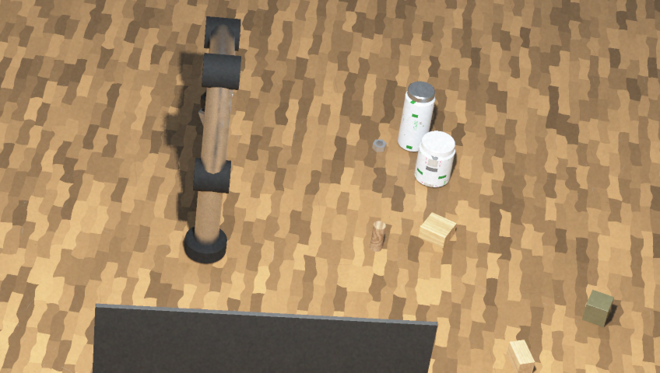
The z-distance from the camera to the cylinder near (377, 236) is 3.94 m.
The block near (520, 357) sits 3.75 m from the camera.
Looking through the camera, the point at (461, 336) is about 3.82 m away.
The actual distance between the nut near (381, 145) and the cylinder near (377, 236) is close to 0.33 m.
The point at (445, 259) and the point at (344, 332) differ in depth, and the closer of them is the point at (344, 332).
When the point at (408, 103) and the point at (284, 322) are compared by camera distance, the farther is the point at (408, 103).
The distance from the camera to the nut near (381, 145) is 4.21 m.
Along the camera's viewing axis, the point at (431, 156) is 4.07 m out.
